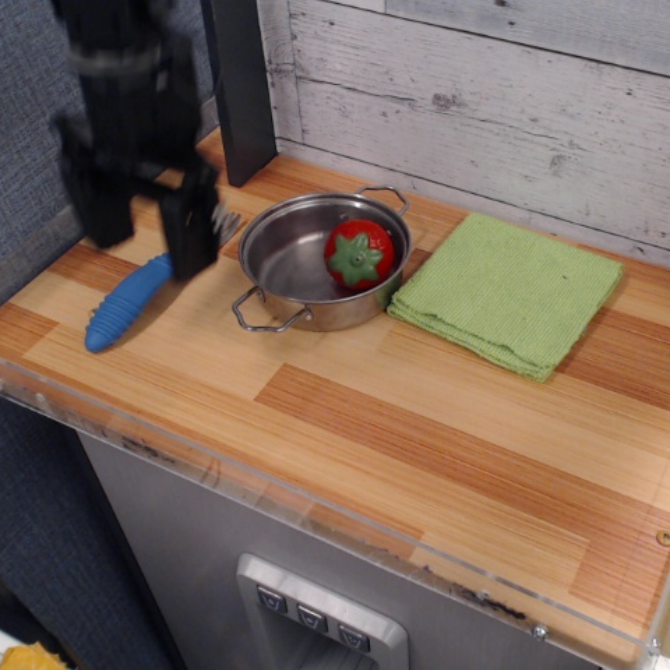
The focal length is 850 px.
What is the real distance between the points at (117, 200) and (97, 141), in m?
0.051
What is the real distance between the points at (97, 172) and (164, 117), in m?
0.052
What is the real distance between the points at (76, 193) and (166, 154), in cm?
6.3
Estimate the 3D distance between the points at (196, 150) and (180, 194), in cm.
2.3
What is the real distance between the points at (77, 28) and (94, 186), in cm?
9.0
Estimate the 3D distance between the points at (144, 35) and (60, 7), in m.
0.035
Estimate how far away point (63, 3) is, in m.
0.351
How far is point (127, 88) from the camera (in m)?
0.371
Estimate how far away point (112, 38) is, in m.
0.360
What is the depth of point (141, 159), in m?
0.388
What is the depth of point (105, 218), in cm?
44.0
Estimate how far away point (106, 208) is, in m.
0.438
